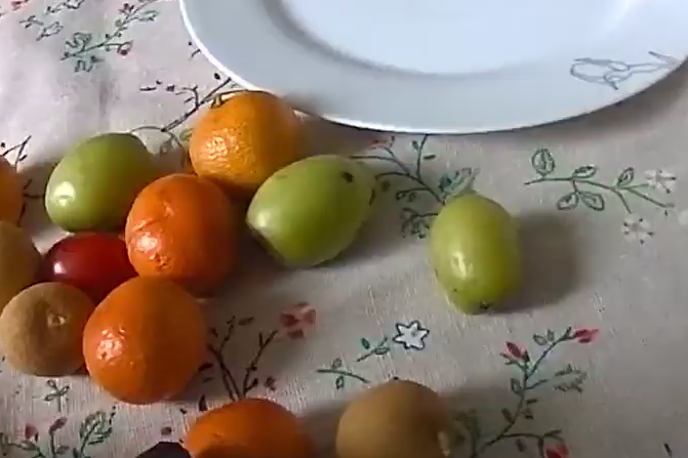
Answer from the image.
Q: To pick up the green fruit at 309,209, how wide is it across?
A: That'd be about 3.4 cm.
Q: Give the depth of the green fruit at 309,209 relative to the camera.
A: Looks like 19.5 cm.
